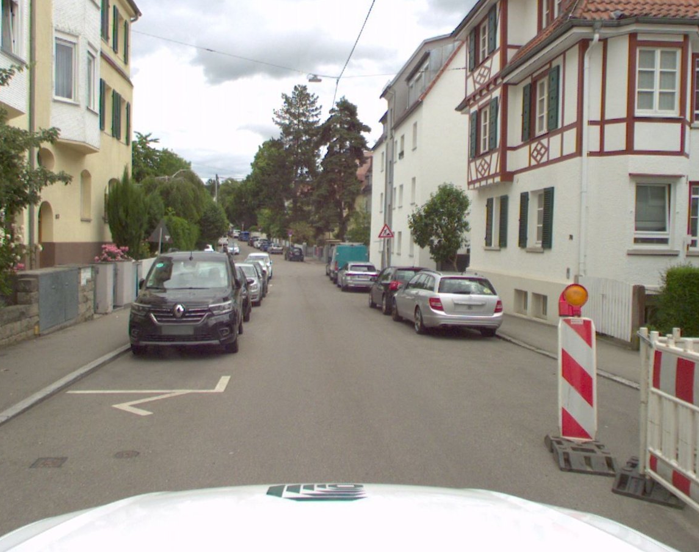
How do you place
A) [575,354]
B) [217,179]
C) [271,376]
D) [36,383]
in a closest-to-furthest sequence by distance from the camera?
1. [575,354]
2. [36,383]
3. [271,376]
4. [217,179]

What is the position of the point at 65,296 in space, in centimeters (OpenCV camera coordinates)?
(-594, 40, 1193)

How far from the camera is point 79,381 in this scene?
24.8 feet

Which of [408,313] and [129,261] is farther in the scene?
[129,261]

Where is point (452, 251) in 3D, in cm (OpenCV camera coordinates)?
(439, -108, 2641)

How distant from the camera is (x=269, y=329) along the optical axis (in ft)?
44.3

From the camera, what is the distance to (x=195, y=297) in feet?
30.8

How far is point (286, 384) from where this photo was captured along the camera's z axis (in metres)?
7.52

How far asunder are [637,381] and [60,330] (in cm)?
1071

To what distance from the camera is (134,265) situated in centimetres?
1800

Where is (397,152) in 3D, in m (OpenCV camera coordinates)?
(2.75, -7.30, 35.54)

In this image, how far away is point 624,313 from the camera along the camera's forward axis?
1225 centimetres

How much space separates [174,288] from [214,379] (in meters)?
2.81

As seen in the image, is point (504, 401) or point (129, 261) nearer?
point (504, 401)

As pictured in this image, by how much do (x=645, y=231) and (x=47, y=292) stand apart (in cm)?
1304

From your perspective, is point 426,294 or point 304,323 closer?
point 426,294

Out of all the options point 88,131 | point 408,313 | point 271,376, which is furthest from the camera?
point 88,131

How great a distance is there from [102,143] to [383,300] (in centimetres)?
1127

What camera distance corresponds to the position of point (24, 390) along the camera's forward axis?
6.70m

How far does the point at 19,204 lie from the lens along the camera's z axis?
8414 millimetres

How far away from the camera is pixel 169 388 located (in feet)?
23.3

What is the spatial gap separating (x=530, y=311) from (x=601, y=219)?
3366 mm

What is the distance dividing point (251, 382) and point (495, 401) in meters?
2.98
